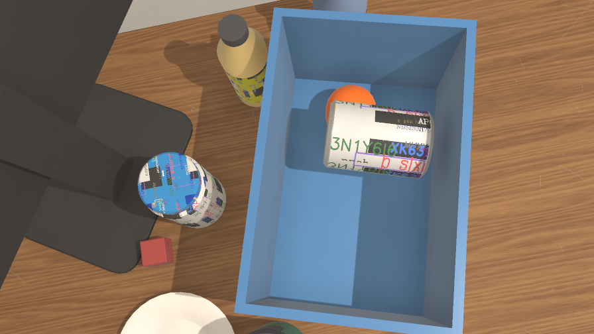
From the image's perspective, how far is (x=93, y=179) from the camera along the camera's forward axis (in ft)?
1.96

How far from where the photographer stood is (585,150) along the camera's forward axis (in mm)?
652

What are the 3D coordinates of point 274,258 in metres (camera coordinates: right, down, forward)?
(-0.028, 0.111, 0.650)

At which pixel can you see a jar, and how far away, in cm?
(181, 190), 54.6 cm

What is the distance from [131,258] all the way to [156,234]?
0.136ft

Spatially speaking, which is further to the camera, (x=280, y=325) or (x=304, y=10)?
(x=280, y=325)

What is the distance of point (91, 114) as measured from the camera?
702 mm

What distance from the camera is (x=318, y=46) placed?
23.45 inches

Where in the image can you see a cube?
(156, 252)

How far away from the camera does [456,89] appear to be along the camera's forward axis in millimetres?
542

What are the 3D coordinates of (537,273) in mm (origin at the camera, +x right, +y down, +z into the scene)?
(282, 125, 625)

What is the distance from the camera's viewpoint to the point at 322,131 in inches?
26.76

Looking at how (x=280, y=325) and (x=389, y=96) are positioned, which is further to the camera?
(x=389, y=96)

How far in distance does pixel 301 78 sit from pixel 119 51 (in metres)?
0.26

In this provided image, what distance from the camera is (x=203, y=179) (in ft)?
1.85

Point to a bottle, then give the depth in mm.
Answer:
(242, 57), 567 mm

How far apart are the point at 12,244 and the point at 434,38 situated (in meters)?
0.48

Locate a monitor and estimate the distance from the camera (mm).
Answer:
(61, 81), 529 mm

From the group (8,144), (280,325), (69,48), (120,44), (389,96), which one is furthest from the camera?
(120,44)

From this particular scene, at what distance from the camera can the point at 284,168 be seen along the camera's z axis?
66.7cm

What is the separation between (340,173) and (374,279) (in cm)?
13.6
